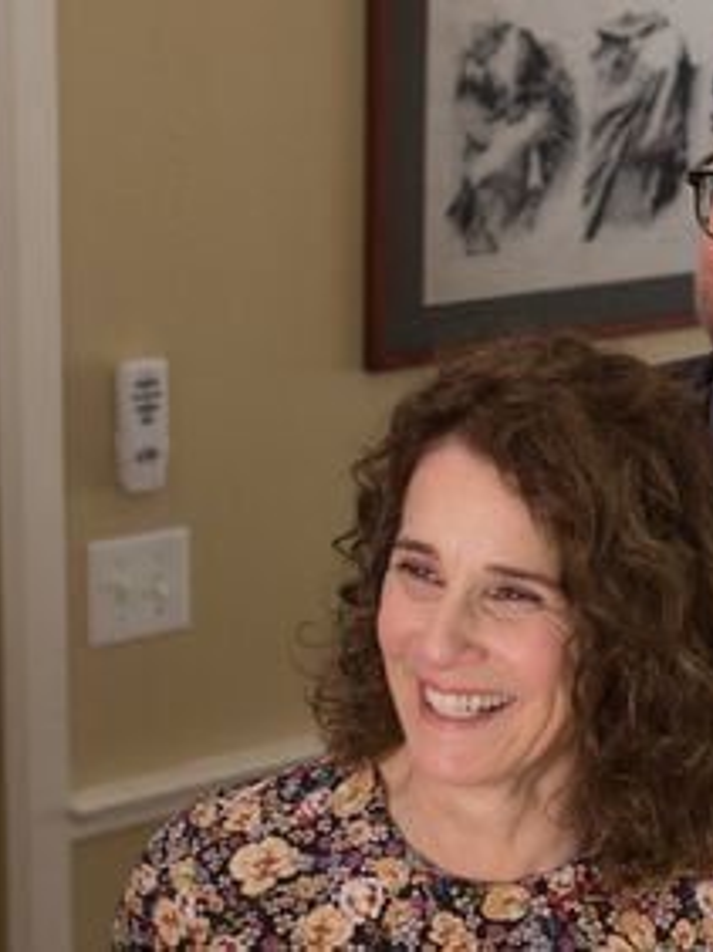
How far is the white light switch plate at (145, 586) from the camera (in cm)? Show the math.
Endpoints: (139, 533), (139, 638)
Real size ≈ 9.9 cm
Size in pixels = 638 − 533 = 105 px
Focal length ≈ 2470 px
Distance from the camera = focal length × real size ÷ size in pixels = 2470 × 9.9 ÷ 105 = 232.9 cm
